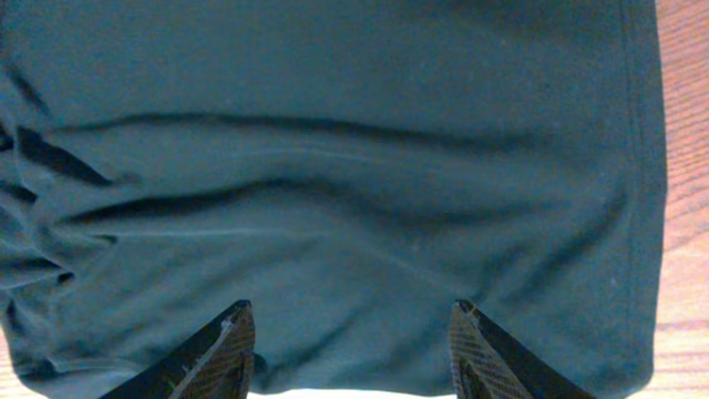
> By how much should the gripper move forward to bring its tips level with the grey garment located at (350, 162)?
about 7.1 inches
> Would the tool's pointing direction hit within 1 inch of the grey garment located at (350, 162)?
yes
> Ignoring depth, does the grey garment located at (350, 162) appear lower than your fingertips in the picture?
no
